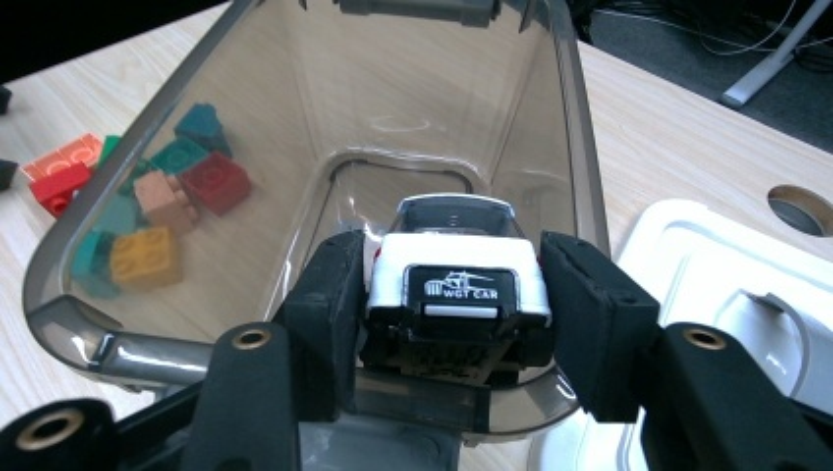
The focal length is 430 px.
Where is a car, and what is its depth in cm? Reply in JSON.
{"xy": [458, 314], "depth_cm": 8.1}
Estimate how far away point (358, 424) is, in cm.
9.6
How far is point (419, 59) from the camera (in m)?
0.273
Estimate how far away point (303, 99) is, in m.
0.280
